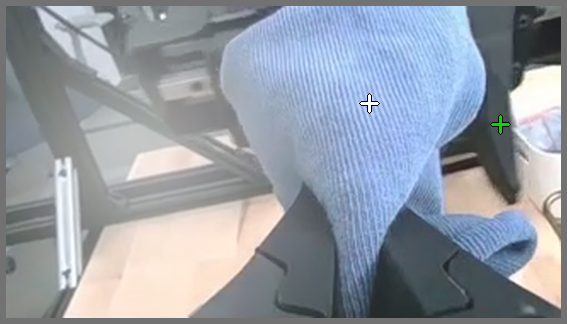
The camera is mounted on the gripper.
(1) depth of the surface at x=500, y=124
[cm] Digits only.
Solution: 17.7
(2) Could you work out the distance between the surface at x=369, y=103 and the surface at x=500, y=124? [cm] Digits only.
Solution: 9.9
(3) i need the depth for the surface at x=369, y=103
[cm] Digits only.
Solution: 9.4
